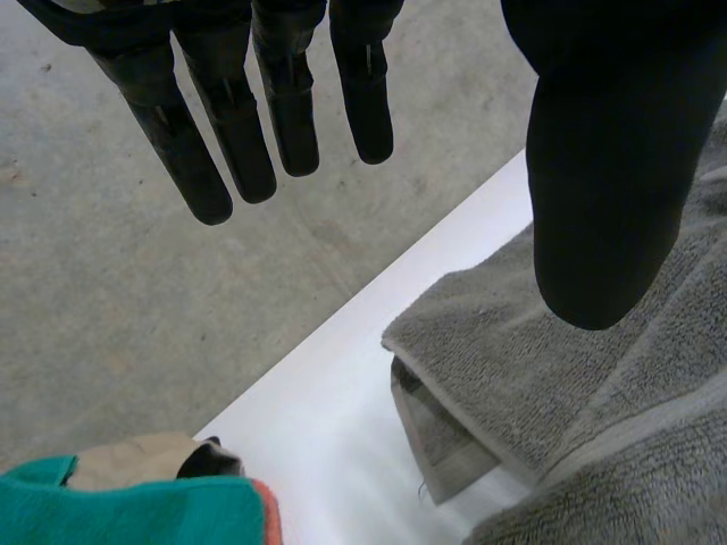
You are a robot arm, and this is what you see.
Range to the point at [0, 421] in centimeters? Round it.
Somewhere near 54 cm.
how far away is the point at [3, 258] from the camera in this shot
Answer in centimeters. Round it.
Roughly 52 cm.
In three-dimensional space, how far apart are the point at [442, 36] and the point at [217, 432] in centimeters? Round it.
That's roughly 72 cm.
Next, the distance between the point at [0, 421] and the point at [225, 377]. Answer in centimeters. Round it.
Straight line: 27 cm.
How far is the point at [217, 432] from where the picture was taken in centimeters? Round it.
Maybe 61 cm.
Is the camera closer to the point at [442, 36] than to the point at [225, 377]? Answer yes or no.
no
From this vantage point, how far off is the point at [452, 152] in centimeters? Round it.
The point at [452, 152] sits about 78 cm away.
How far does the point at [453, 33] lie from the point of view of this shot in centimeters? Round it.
Somewhere near 76 cm.
